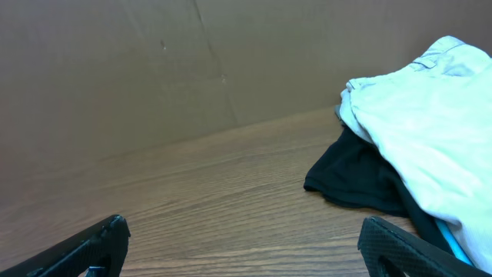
How far am I from the black garment at (x=356, y=179), measured at the fingertips? Report lengths in inches. Just the number. Answer: 11.0
Give the lateral move that would center the gripper on the cloth at (x=416, y=110). Report lengths in inches. Just the number. Use signs: + is right. Answer: 9.5
fingertips to the cloth at (x=416, y=110), forward component along the gripper's pointing direction only? Report lengths in inches. Just the number. Answer: 10.3
